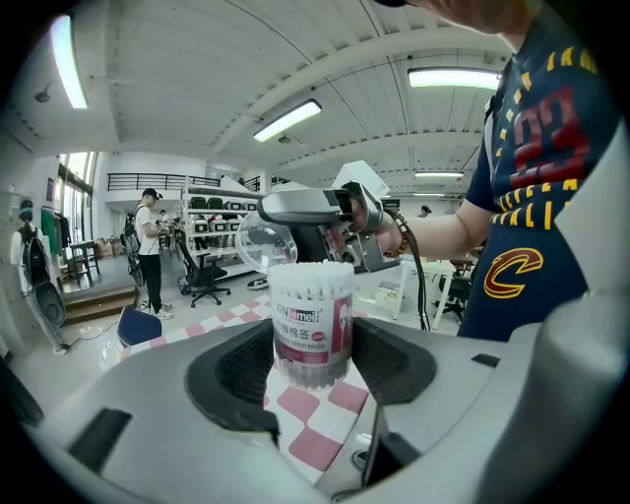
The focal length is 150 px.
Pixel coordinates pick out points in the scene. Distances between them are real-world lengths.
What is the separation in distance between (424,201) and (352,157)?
4.299m

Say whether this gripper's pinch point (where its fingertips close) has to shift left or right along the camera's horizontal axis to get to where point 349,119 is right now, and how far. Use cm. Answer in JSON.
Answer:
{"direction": "right", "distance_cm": 60.3}

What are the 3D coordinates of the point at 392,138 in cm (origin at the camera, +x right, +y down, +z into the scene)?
(154.2, -214.3, 228.7)

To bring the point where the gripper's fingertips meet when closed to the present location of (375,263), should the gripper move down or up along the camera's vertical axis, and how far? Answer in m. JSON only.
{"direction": "up", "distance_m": 0.036}

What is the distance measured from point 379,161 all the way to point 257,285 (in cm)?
419.3

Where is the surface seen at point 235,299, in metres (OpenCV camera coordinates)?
(-1.223, 0.814, 2.149)

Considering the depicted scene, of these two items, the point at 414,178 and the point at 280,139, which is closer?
the point at 280,139

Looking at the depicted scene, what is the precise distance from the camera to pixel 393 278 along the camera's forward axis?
125.26 inches

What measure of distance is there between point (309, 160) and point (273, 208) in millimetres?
4020

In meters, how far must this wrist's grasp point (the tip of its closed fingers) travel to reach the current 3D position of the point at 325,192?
0.115

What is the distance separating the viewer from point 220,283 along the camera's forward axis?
267.6 cm

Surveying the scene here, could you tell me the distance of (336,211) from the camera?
0.145 meters

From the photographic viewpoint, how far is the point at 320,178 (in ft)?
17.213

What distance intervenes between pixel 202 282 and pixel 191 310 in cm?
45.7

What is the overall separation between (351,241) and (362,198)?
52mm

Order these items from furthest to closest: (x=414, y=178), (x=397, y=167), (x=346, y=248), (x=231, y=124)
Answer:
1. (x=414, y=178)
2. (x=397, y=167)
3. (x=231, y=124)
4. (x=346, y=248)

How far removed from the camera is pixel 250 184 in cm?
768.9

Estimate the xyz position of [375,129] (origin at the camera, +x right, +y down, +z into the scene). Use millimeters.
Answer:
(1126, -2141, 2125)

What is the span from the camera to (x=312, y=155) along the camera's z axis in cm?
334.9

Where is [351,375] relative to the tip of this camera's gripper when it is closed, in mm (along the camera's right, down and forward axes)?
(94, 276, 200)

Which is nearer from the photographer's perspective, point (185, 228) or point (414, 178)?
point (185, 228)

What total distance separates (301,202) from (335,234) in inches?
2.65

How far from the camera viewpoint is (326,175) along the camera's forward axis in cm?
489.1

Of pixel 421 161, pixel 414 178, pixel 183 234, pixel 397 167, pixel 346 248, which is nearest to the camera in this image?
pixel 346 248

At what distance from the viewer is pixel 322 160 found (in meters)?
3.487

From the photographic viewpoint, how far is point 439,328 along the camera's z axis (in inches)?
55.18

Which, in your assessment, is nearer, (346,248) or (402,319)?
(346,248)
